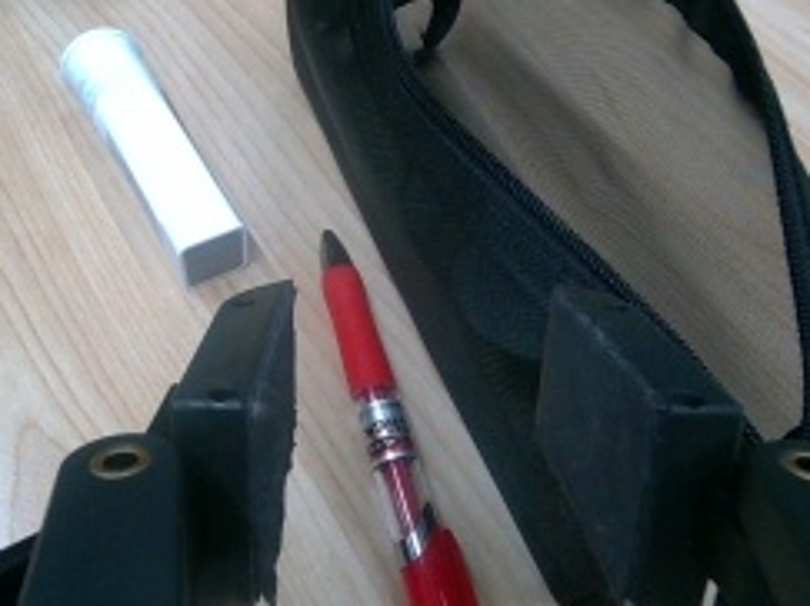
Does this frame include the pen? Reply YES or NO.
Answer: YES
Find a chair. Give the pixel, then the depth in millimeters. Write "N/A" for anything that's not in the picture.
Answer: N/A
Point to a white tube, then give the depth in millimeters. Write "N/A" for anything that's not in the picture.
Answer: 151,154, 204 millimeters
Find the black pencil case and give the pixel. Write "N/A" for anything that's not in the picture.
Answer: 575,198
